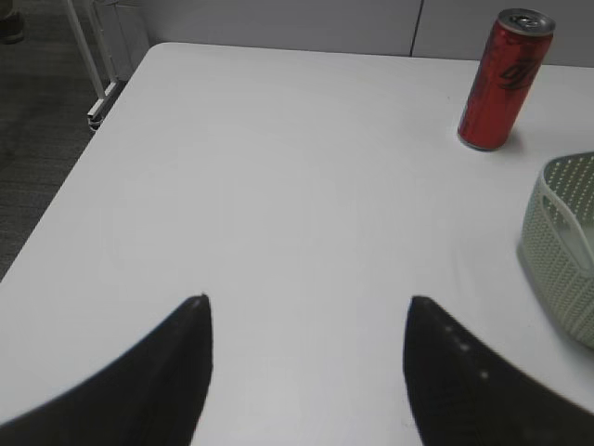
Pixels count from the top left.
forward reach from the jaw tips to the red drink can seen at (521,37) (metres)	0.359
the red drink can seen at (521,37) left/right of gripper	right
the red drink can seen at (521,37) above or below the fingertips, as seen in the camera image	above
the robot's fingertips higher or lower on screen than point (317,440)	higher
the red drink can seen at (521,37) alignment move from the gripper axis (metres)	0.203 to the right, 0.073 up
